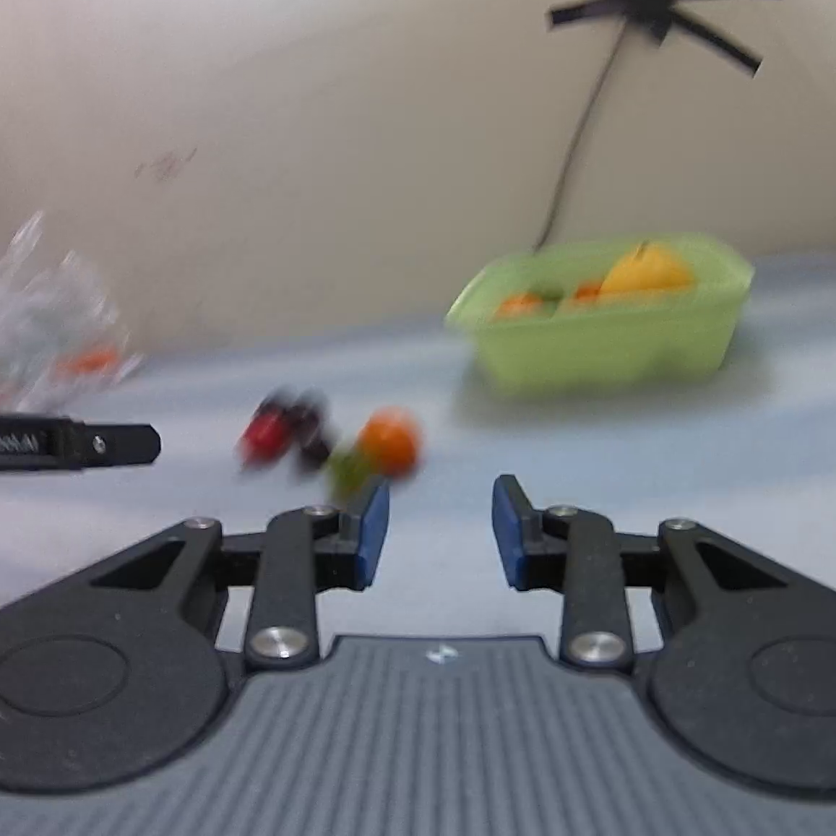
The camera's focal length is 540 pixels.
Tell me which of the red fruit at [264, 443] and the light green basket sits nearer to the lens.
The light green basket, by the look of it.
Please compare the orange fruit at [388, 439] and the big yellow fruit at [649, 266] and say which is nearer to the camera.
That's the orange fruit.
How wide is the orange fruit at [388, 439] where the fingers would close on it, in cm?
Probably around 3.1 cm.
